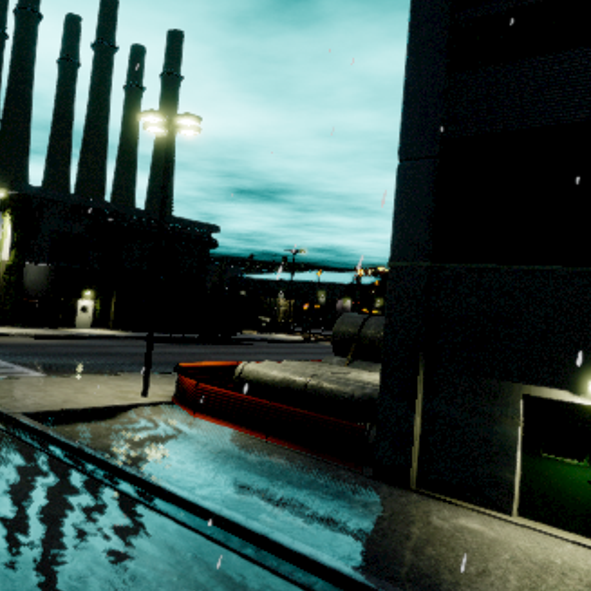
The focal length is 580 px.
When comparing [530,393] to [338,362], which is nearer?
[530,393]

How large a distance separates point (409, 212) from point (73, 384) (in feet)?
44.7

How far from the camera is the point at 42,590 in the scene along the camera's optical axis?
7.27 m

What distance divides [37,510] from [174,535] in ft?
8.17

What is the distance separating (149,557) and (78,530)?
141 cm

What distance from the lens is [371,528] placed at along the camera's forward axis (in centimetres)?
1185

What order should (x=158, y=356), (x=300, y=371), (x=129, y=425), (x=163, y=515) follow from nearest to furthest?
(x=163, y=515) → (x=129, y=425) → (x=300, y=371) → (x=158, y=356)

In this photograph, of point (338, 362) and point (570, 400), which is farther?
point (338, 362)

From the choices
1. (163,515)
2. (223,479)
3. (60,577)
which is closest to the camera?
(60,577)

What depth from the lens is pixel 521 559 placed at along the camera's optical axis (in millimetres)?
10971

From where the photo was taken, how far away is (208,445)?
50.5 feet

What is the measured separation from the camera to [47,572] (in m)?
7.73

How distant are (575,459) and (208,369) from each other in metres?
13.5

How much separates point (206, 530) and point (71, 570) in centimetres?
259

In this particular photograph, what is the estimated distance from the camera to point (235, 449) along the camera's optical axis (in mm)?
15408

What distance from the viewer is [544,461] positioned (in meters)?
12.8

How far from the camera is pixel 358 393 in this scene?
54.0 ft

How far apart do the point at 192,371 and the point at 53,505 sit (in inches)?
476

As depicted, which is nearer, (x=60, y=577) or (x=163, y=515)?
(x=60, y=577)

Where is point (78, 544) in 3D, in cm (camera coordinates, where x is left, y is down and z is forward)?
(340, 389, 869)

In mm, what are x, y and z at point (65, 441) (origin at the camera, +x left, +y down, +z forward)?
(5454, 3486, 13047)

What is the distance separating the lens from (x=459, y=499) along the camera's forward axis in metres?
13.5

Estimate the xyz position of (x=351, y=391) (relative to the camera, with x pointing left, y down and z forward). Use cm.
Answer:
(-137, 262, 1659)
